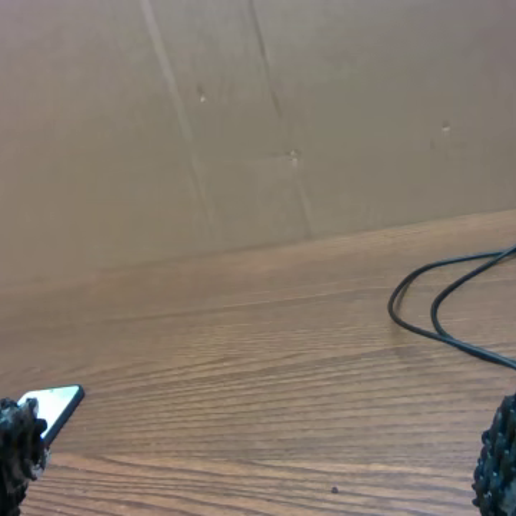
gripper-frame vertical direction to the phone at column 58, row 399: Down.
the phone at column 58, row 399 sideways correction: 20.9 centimetres left.
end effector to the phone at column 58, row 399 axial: 28.7 centimetres.
